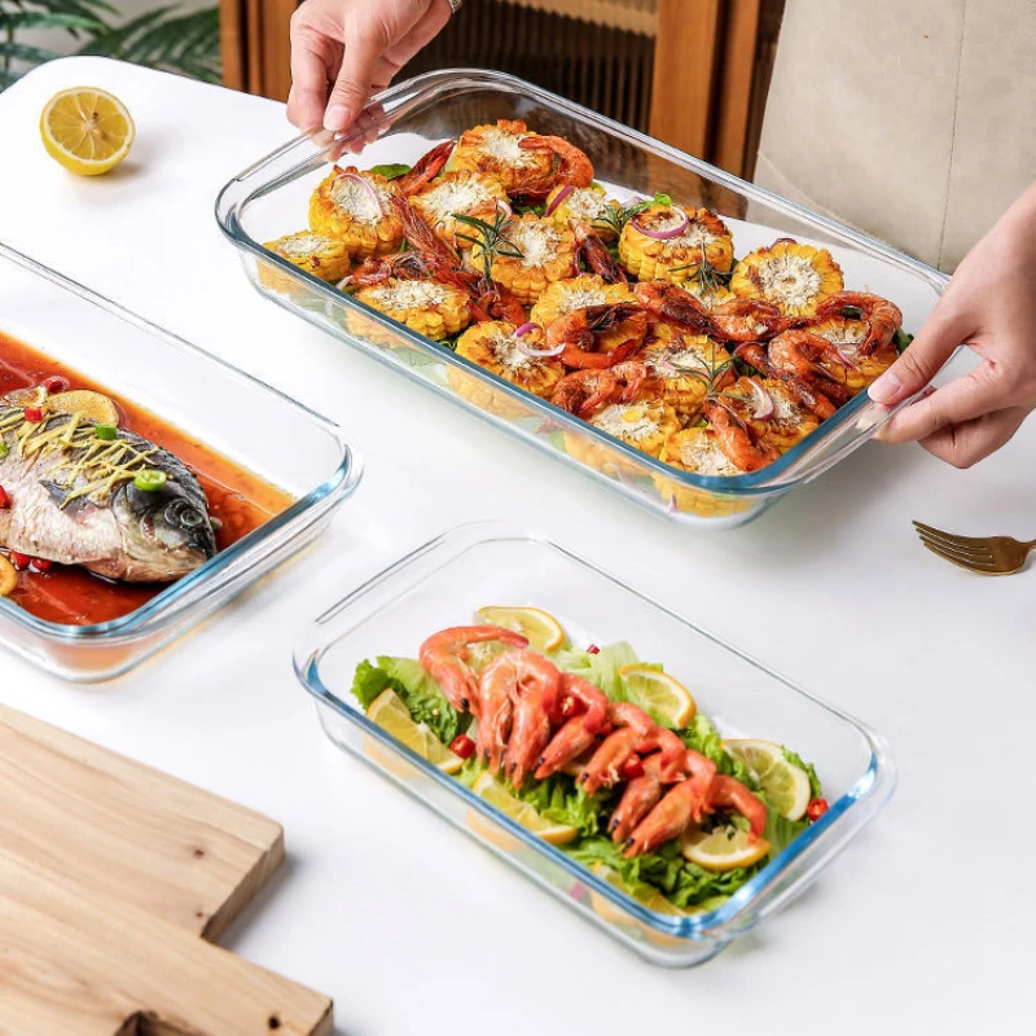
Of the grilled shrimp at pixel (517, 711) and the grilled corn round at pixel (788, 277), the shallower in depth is the grilled shrimp.
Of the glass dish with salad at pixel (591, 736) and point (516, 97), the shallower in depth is the glass dish with salad at pixel (591, 736).
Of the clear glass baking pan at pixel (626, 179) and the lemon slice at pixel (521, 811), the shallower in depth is the lemon slice.
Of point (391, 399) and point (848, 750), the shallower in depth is point (848, 750).
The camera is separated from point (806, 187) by 146 cm.
